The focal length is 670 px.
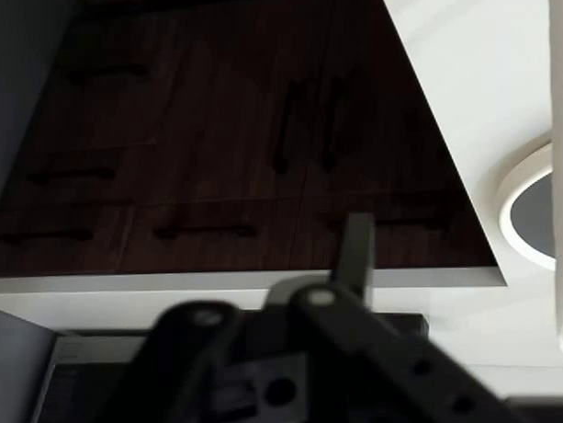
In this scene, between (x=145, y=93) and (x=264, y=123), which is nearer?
(x=264, y=123)

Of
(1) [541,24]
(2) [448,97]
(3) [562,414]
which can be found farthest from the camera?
(2) [448,97]

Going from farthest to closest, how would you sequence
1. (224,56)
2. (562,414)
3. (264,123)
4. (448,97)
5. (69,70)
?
(69,70) > (224,56) > (264,123) > (448,97) > (562,414)

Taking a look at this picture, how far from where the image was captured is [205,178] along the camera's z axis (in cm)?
155.0

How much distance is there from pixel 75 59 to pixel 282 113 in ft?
2.31

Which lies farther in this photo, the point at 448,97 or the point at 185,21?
the point at 185,21

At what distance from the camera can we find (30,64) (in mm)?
1865

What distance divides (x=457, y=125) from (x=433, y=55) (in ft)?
0.41

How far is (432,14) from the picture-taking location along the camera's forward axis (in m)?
0.54

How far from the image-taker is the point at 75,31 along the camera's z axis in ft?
6.57

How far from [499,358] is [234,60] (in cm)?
98.6

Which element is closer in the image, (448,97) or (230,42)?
(448,97)

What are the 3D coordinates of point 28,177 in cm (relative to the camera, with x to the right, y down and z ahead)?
(-60.5, -8.6, 178.1)

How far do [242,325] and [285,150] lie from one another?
1386 mm

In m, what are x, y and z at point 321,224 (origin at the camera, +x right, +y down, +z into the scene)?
(0.083, 0.026, 1.360)

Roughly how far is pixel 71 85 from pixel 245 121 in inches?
22.74

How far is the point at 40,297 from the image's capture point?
1.62 metres

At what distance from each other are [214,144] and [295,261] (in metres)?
0.40

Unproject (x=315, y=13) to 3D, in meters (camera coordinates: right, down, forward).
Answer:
(0.086, -0.496, 1.673)

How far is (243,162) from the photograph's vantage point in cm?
152.8

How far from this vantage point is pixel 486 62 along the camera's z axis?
23.19 inches

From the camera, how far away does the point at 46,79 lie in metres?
1.92

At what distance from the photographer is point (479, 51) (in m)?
0.57
